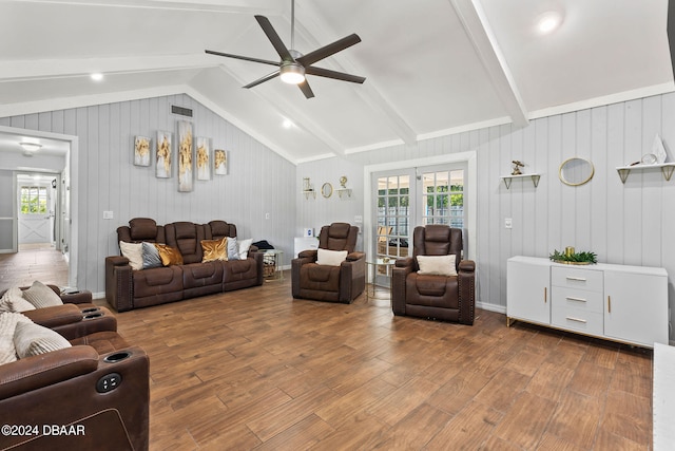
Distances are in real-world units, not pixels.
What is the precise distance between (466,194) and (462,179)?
235 mm

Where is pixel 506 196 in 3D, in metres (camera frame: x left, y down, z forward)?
(-2.13, -0.36, 4.00)

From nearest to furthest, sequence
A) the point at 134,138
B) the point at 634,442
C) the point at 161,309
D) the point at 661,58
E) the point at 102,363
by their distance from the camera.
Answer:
the point at 102,363 → the point at 634,442 → the point at 661,58 → the point at 161,309 → the point at 134,138

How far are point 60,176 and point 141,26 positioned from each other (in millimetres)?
7438

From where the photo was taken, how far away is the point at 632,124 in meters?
3.15

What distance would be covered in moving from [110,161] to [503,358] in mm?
5578

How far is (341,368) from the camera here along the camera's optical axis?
2553 millimetres

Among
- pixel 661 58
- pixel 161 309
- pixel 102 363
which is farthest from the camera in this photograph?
pixel 161 309

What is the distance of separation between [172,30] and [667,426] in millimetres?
4566

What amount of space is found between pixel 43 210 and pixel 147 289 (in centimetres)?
883

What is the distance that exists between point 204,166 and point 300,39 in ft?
9.67

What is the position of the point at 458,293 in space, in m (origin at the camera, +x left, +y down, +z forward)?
(-1.34, 0.75, 3.54)

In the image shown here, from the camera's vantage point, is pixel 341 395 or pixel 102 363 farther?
pixel 341 395

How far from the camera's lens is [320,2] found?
9.91 ft

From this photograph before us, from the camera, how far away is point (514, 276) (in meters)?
3.48

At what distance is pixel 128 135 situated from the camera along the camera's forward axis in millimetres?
4844

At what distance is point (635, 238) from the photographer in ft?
10.3

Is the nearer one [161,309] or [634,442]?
[634,442]

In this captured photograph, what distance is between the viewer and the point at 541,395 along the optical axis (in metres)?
2.18

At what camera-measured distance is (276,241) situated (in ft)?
22.4

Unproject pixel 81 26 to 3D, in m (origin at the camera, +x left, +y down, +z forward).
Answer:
(2.39, -1.85, 2.97)

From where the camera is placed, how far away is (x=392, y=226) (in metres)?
5.31

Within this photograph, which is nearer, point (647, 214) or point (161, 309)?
point (647, 214)
